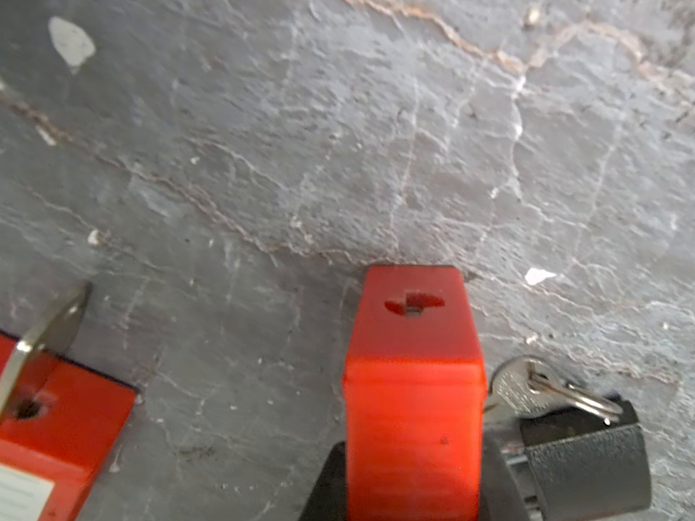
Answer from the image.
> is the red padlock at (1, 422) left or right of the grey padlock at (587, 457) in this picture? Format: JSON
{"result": "left"}
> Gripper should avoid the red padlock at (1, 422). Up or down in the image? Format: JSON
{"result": "down"}
